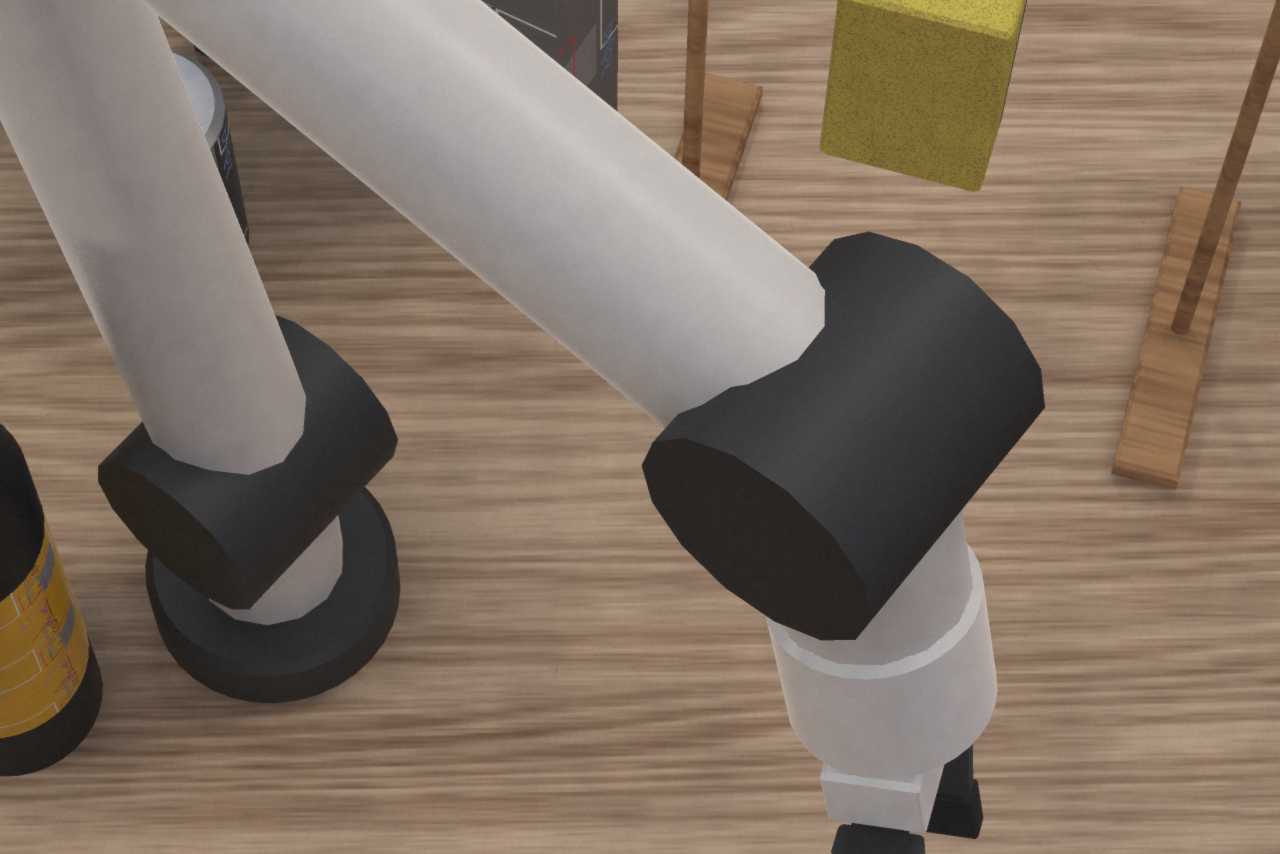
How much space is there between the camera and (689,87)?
4.191 feet

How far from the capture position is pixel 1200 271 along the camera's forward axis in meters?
1.285

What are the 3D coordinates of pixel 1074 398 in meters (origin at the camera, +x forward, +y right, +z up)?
(1.327, 0.201, 0.013)

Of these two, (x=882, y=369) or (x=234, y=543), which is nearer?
(x=882, y=369)

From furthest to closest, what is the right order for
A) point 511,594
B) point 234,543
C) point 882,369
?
point 511,594 → point 234,543 → point 882,369

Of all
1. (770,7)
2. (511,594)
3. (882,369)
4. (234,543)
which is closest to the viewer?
(882,369)

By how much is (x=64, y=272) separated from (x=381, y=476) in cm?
19.0

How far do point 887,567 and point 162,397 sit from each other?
1.219 feet

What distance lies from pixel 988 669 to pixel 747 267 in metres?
0.172

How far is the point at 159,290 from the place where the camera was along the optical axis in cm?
103.3

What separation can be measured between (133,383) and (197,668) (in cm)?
18.8

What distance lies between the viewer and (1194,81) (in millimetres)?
1420

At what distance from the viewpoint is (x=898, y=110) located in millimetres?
1189

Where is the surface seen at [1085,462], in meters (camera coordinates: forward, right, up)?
(1.310, 0.204, -0.016)

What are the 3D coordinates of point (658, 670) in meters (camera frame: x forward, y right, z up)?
(1.256, 0.008, -0.107)

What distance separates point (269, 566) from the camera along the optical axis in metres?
1.138

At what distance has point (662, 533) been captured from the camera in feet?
4.231

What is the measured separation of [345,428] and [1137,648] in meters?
0.370

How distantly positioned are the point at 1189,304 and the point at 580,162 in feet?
1.820

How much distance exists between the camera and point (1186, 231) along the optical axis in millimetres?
1360

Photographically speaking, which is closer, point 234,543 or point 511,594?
point 234,543

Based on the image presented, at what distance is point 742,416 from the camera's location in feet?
2.665
